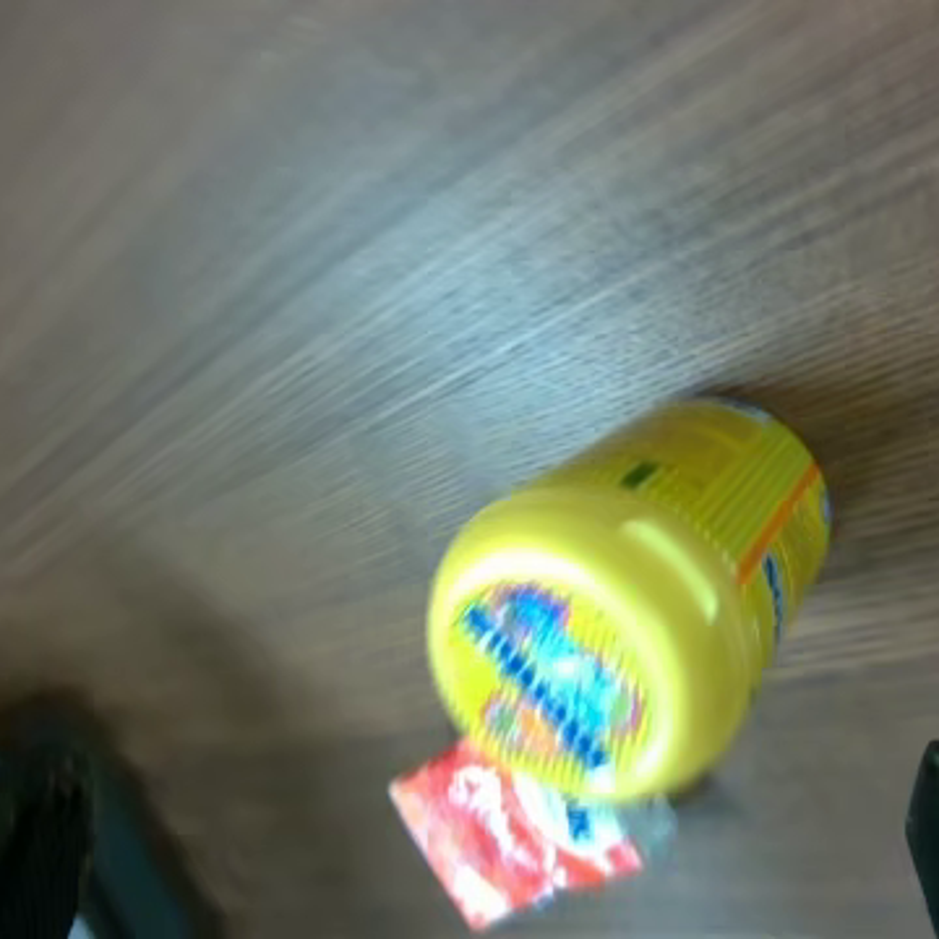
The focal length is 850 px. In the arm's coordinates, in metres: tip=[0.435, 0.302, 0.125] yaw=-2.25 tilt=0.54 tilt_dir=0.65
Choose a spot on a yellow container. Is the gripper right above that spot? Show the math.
Yellow container: pixel (624, 577)
Going straight down, the gripper lands at: (631, 634)
Error right in the picture ≈ -0.003 m
Error up in the picture ≈ 0.008 m
Picture right, in the arm's axes = (cos(yaw), sin(yaw)) = (cos(-2.25), sin(-2.25)) = (-0.628, -0.778)
Picture up, in the arm's axes = (-sin(yaw), cos(yaw)) = (0.778, -0.628)
Move = error right × picture right + error up × picture up = -0.003 × (-0.628, -0.778) + 0.008 × (0.778, -0.628) = (0.008, -0.003) m
New position = tip + move = (0.435, 0.302) + (0.008, -0.003) = (0.443, 0.299) m
Distance to move = √(0.008² + (-0.003)²) = 0.009 m
Lined up (within 0.02 m)? 0.009 < 0.02, so yes
